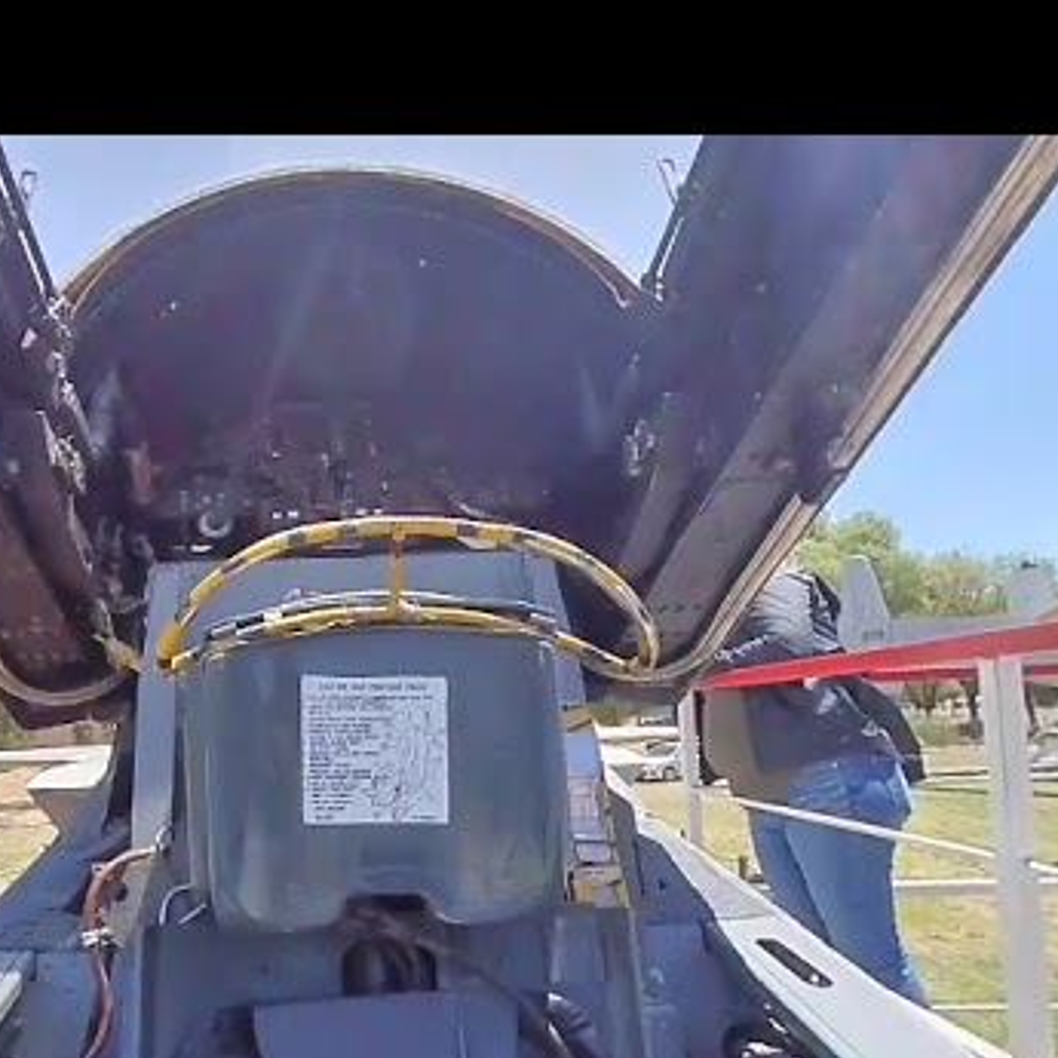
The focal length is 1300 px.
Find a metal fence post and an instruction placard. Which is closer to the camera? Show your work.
Metal fence post: at (1016, 875), depth ≈ 237.2 cm
Instruction placard: at (375, 749), depth ≈ 153.3 cm
Compare the depths: 153.3 < 237.2
Closer to the camera: instruction placard
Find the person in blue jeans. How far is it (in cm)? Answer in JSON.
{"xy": [817, 777], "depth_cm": 340.6}
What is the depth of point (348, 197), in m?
2.84
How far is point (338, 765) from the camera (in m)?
1.53
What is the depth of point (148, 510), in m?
3.05
